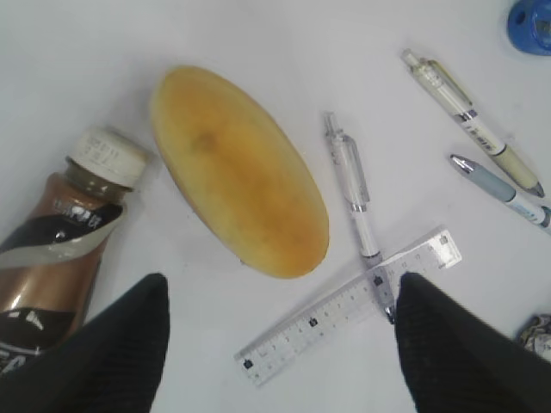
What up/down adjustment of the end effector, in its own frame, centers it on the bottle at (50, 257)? 21 mm down.
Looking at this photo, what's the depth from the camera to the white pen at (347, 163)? Approx. 255 mm.
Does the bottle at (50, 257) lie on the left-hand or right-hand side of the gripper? Left.
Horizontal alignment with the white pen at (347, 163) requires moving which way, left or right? Right.
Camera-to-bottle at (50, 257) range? Approx. 186 mm.
